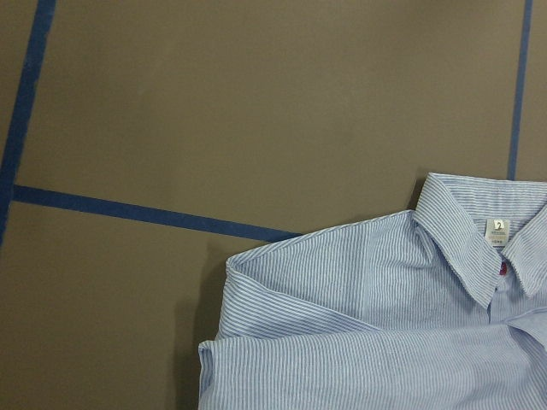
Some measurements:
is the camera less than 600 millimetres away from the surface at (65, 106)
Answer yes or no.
Yes.
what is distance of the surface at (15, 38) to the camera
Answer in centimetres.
24
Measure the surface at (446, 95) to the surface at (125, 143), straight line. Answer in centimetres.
27
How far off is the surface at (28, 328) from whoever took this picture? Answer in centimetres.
24
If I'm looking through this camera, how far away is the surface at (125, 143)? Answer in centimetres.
26
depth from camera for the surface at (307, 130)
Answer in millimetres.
304
